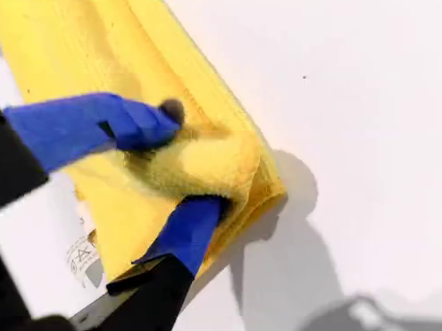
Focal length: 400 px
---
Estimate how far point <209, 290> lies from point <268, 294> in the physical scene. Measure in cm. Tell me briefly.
Measured point to point, point <268, 294> and point <209, 290> are 3.4cm apart.

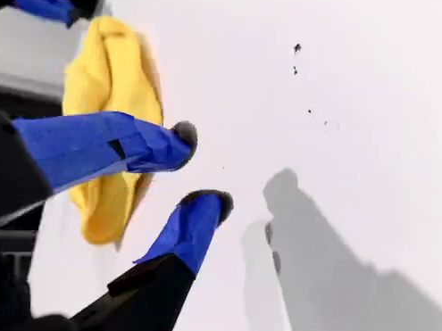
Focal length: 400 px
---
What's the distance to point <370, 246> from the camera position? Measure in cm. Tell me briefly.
The estimated depth of point <370, 246> from the camera is 11.1cm.

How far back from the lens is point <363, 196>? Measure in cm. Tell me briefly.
The camera depth at point <363, 196> is 11.5cm.

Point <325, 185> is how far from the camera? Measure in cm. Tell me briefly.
Judging by eye, point <325, 185> is 12.9cm from the camera.

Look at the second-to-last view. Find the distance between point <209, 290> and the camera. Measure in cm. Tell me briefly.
The camera depth at point <209, 290> is 18.6cm.

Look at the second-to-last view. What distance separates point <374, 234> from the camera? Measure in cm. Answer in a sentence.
Seen from the camera, point <374, 234> lies at a depth of 13.1cm.

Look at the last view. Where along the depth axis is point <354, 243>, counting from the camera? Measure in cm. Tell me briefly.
The range from the camera to point <354, 243> is 11.6cm.

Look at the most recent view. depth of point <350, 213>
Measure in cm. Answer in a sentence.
From where the picture was taken, point <350, 213> is about 11.9cm away.

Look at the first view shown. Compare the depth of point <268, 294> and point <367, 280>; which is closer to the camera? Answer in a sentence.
Looking at point <268, 294> and point <367, 280>, what sits nearer the lens is point <367, 280>.

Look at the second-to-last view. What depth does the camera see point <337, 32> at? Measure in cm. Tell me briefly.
In camera coordinates, point <337, 32> has a depth of 13.6cm.

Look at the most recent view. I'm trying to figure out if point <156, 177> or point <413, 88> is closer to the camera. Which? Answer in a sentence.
Out of point <156, 177> and point <413, 88>, closest to the camera is point <413, 88>.

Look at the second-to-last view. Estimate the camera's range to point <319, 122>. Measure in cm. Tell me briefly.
The distance between the lens and point <319, 122> is 14.2cm.

